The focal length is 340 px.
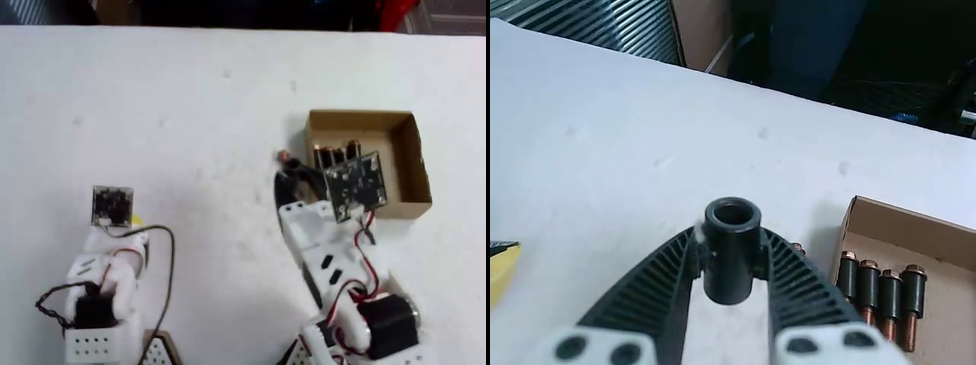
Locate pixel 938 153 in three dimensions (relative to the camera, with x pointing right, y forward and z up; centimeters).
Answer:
(25.1, 43.5, 3.7)

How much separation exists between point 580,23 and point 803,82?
2.060ft

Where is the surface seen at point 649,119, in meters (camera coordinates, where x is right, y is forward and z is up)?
(-0.127, 0.481, 0.089)

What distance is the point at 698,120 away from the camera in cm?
47.8

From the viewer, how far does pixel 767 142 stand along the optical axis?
448 millimetres

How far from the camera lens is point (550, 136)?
1.489 ft

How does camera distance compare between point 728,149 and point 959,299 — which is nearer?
point 959,299

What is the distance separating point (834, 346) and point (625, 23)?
3.486 feet

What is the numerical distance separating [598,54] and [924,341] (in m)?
0.62

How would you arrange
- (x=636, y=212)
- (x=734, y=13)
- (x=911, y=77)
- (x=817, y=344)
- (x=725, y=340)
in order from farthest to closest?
(x=734, y=13)
(x=911, y=77)
(x=636, y=212)
(x=725, y=340)
(x=817, y=344)

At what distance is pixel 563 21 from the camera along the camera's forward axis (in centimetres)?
80.5

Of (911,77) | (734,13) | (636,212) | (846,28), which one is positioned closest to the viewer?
(636,212)

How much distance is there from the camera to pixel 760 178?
40.5 cm

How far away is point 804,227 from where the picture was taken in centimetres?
35.9

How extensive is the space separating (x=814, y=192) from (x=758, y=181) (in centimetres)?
6.6

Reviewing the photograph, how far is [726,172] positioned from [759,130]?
9.1 cm

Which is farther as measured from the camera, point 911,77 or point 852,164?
point 911,77

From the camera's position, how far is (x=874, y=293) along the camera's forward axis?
0.29m

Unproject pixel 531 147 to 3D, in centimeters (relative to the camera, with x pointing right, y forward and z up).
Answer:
(-26.8, 44.1, 4.6)

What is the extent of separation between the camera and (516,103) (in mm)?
505

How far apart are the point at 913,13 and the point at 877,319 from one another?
0.45 meters

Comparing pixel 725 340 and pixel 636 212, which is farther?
pixel 636 212

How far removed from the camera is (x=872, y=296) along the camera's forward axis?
11.45 inches
